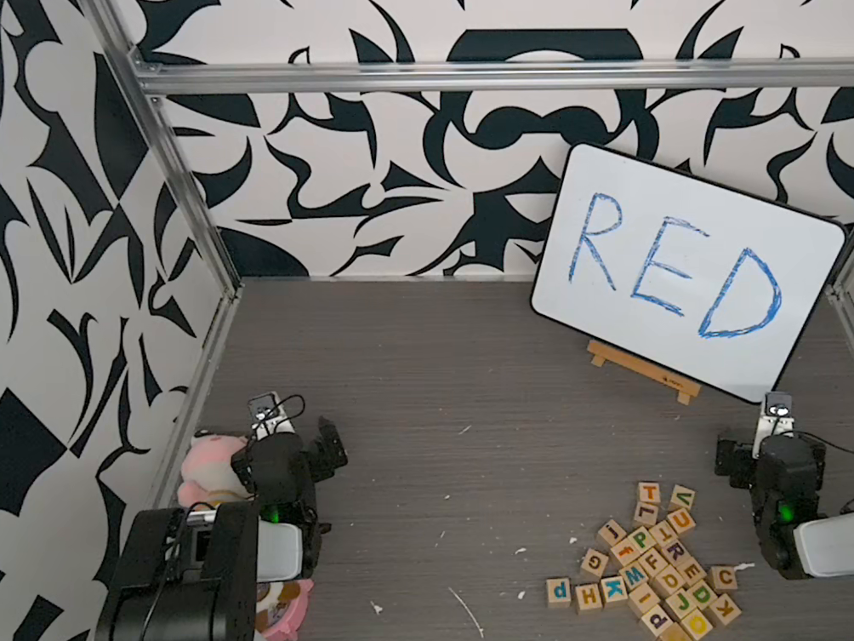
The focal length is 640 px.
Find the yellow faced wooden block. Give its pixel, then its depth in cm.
(673, 640), 80.3 cm
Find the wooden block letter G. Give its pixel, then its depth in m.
(593, 564), 0.859 m
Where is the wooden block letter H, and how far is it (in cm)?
(588, 595), 83.5 cm
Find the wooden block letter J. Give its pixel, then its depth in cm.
(682, 603), 83.2 cm
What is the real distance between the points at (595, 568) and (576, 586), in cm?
3.6
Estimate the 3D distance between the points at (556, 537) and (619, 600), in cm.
12.3
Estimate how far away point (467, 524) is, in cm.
92.9
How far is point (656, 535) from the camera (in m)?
0.886
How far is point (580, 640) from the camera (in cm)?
82.8
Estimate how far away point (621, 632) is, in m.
0.835
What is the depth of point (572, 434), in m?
1.022
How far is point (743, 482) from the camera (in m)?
0.903
